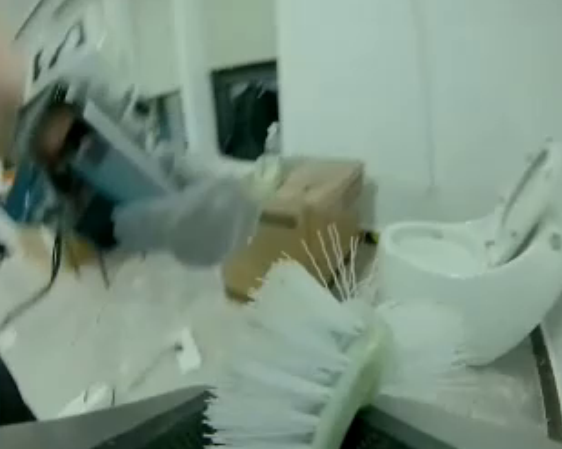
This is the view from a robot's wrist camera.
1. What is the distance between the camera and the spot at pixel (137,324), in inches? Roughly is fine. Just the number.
49
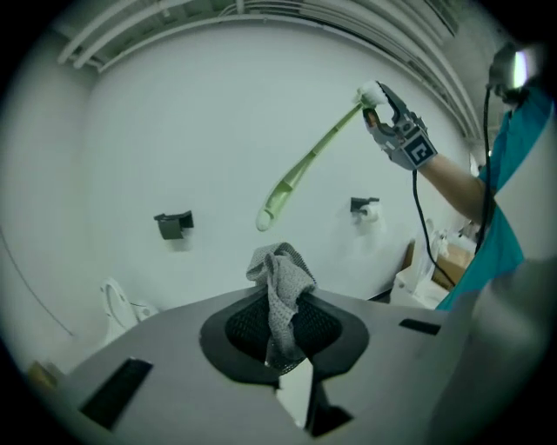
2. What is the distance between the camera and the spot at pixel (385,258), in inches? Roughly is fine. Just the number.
39
